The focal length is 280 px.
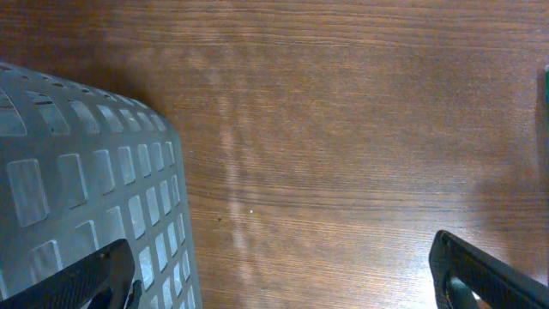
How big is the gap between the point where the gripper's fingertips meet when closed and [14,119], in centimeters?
11.9

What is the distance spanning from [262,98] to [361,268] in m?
0.21

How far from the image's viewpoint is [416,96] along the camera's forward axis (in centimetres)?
26.6

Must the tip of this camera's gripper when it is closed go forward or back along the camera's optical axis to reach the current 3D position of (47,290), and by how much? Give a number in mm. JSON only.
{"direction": "back", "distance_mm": 31}

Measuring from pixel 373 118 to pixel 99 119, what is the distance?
0.753ft

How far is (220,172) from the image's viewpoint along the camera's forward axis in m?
0.30

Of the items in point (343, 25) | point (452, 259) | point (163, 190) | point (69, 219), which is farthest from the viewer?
point (343, 25)

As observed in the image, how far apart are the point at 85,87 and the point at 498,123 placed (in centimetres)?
34.5

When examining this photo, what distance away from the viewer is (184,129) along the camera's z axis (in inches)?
11.86

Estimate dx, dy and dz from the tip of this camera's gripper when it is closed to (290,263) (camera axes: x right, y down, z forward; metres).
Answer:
(0.018, 0.086, 0.210)

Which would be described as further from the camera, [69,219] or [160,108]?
[160,108]

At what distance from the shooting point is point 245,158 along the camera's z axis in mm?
296

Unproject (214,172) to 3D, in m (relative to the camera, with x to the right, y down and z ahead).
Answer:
(-0.067, 0.019, 0.303)

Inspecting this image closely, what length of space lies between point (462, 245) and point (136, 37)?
13.08 inches

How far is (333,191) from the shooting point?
0.29 metres

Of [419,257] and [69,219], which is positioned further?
[419,257]

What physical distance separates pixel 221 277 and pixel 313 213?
0.430 feet

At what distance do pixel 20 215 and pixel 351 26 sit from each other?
10.88 inches

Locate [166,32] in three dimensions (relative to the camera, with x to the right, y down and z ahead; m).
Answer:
(-0.114, -0.129, 0.290)

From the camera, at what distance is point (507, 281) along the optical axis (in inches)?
2.52

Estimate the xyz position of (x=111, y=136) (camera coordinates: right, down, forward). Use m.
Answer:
(-0.102, -0.012, 0.172)

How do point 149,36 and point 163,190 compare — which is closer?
point 163,190

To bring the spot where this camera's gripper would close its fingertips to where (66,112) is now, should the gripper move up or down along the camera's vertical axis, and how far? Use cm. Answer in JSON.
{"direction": "up", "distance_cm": 5.5}

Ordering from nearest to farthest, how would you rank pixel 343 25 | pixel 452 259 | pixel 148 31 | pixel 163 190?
pixel 452 259 < pixel 163 190 < pixel 343 25 < pixel 148 31

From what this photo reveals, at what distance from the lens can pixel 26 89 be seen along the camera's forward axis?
127 millimetres

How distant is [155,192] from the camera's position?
0.22 meters

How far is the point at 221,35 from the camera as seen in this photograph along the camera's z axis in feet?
0.93
